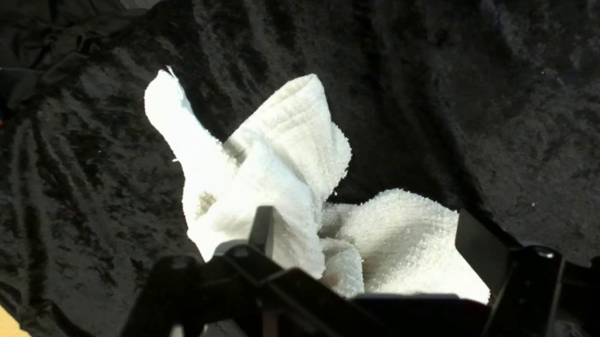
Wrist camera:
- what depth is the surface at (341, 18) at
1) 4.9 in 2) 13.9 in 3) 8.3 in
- 3)
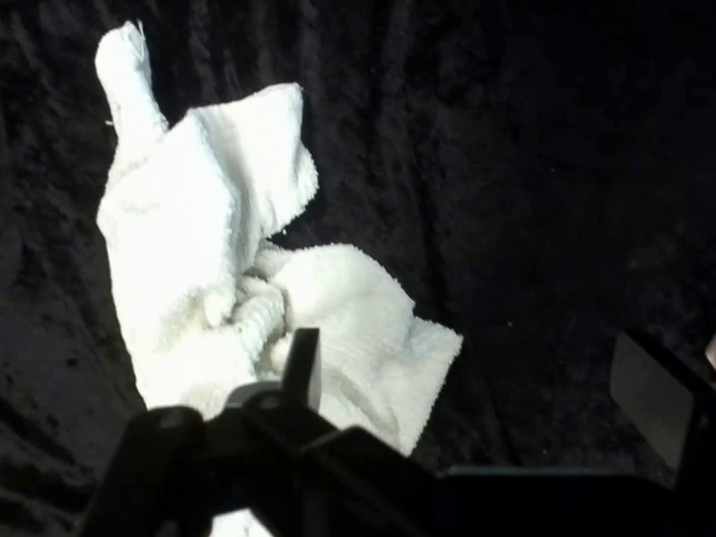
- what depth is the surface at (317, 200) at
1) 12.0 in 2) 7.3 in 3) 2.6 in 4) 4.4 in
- 1)
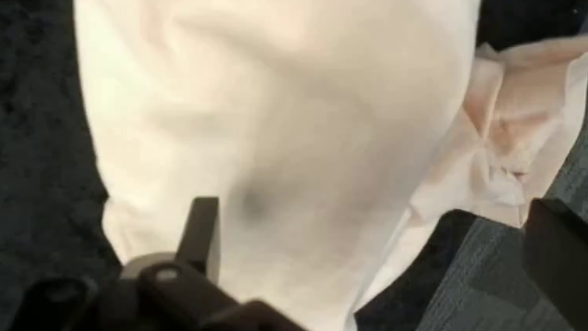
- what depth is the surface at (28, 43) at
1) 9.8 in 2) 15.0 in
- 1)
